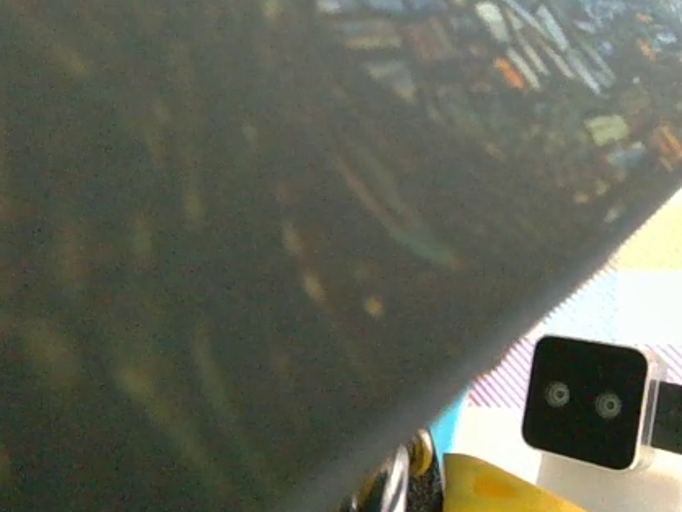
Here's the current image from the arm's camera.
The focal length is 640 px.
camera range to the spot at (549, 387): 8.8 in
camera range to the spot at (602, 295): 30.2 in
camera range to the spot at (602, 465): 8.2 in
